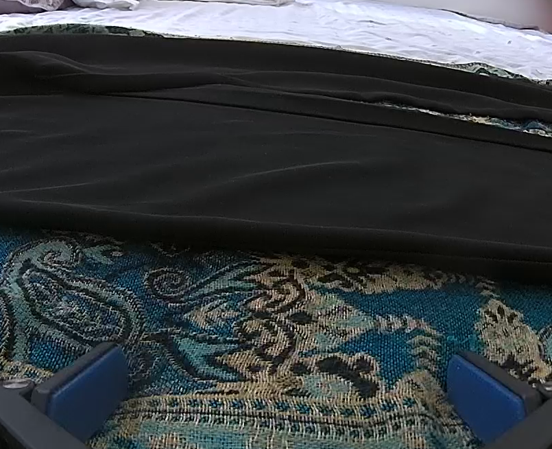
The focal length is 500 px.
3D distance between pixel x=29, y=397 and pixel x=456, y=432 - 0.101 metres
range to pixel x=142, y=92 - 0.361 metres
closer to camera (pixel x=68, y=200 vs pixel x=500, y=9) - pixel x=68, y=200
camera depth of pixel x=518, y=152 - 0.330 metres
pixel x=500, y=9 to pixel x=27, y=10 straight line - 1.528 metres
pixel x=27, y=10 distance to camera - 1.024 metres
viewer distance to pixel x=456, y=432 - 0.119 metres
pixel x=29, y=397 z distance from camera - 0.086 metres
